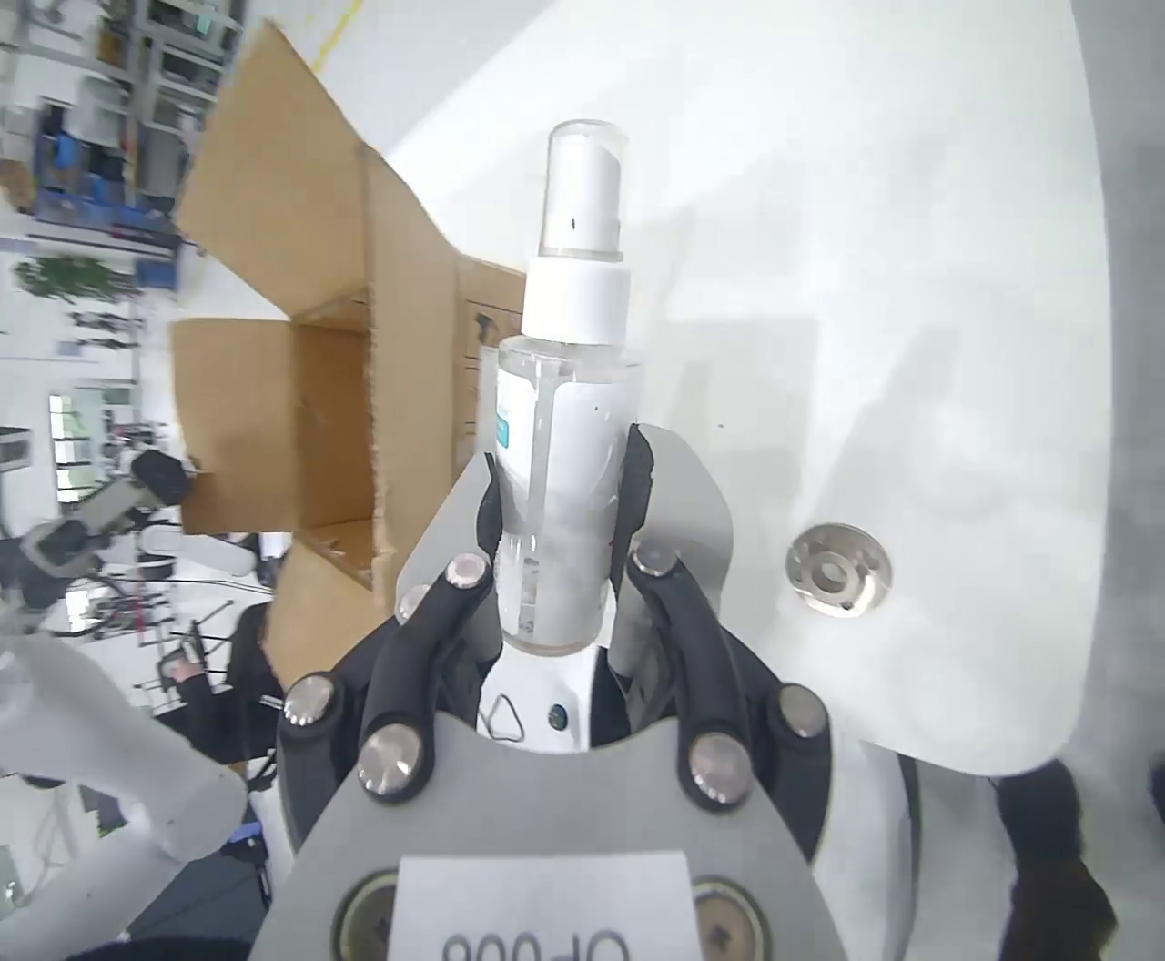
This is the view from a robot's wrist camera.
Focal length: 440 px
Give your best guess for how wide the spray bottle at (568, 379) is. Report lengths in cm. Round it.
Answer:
4 cm wide.
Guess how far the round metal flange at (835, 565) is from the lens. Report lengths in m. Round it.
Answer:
The camera is 0.25 m from the round metal flange at (835, 565).
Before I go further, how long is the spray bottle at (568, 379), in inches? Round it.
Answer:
I make the spray bottle at (568, 379) about 5 in.
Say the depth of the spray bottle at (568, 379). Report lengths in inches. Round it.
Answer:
It's 4 in away.
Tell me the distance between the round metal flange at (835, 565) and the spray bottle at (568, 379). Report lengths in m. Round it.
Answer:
It's about 0.23 m.
